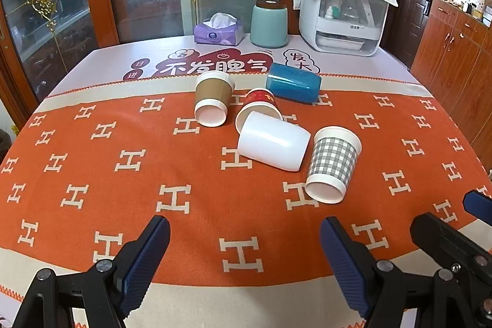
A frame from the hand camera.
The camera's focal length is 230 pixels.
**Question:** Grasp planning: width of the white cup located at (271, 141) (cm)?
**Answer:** 6.4 centimeters

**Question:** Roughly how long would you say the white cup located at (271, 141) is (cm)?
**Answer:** 9.1 centimeters

